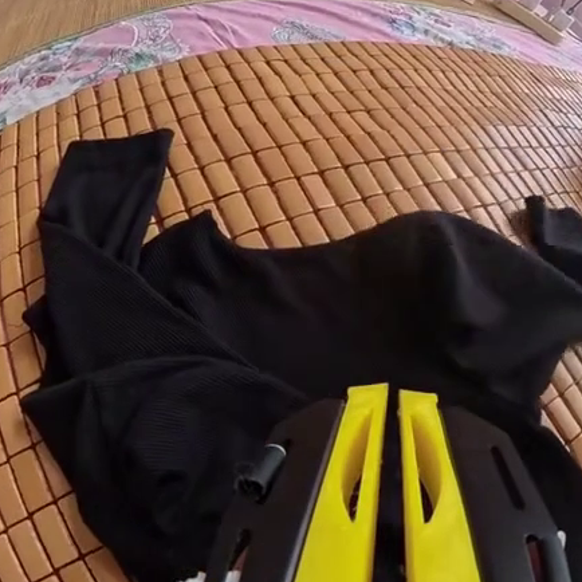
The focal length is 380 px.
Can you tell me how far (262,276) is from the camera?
0.31m

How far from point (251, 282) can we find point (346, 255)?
84 millimetres

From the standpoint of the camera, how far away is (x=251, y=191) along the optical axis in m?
0.37

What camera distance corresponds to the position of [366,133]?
438 millimetres

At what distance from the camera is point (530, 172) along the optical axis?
0.46 meters

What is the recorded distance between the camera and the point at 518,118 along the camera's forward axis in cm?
52.4

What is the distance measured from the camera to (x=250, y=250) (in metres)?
0.32

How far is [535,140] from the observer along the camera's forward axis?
1.653 feet

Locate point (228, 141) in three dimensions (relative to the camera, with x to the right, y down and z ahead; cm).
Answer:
(-7.2, -16.1, 40.5)

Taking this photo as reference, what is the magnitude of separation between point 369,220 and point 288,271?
0.11 m

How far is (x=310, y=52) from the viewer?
1.704 feet

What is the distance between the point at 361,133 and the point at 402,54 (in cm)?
25.7

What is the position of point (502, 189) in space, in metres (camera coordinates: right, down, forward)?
(0.255, -0.142, 0.427)

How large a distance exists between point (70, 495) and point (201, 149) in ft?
1.09

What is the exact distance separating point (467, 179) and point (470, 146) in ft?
0.23

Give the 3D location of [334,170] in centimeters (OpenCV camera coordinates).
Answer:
(4.1, -12.8, 40.0)

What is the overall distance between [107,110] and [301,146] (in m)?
0.24

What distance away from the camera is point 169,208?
0.36 metres
